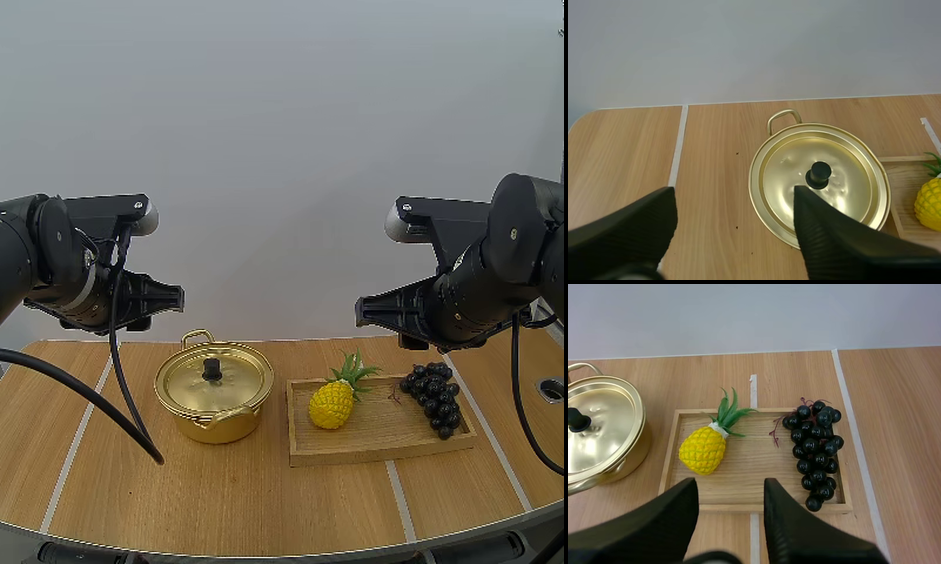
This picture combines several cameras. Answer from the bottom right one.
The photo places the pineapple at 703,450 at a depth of 29 centimeters.
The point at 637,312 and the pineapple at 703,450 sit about 28 centimeters from each other.
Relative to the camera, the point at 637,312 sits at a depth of 38 centimeters.
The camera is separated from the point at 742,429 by 37 centimeters.
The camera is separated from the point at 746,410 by 35 centimeters.
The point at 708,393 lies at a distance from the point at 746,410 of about 11 centimeters.
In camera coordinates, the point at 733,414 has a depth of 33 centimeters.
